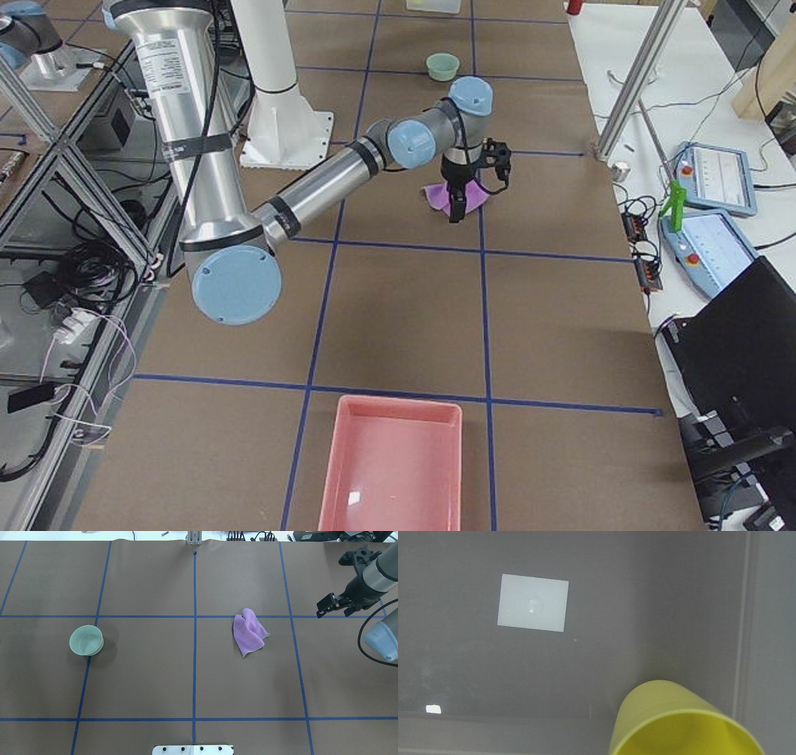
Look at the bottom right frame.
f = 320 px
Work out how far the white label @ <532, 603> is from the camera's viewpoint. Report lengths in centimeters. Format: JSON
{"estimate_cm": 22.0}
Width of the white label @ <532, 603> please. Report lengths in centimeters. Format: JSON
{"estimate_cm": 4.5}
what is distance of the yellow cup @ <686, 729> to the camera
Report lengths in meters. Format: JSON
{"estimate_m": 0.219}
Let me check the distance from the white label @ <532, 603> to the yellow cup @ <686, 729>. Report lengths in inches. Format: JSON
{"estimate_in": 5.3}
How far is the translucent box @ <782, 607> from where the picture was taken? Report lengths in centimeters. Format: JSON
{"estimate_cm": 22.5}
